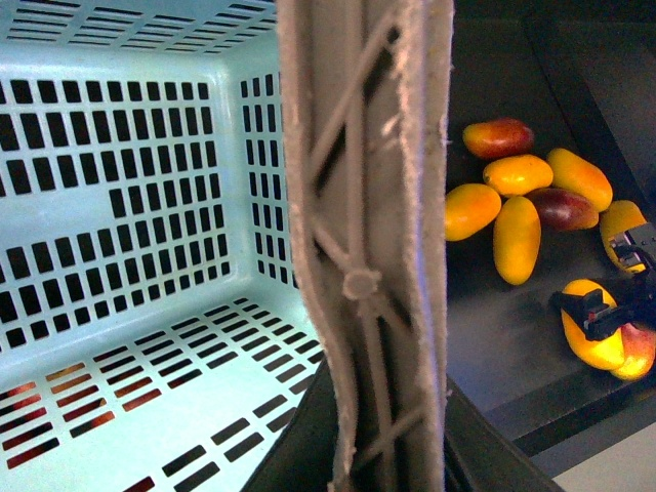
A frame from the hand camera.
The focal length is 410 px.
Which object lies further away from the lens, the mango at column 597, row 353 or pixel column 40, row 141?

the mango at column 597, row 353

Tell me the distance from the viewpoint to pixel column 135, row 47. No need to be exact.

27 centimetres

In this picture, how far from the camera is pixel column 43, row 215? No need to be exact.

27 centimetres

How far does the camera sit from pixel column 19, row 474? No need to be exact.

22 centimetres

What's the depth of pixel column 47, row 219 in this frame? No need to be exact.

27 centimetres

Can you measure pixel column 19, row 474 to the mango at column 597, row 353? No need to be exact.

58 centimetres

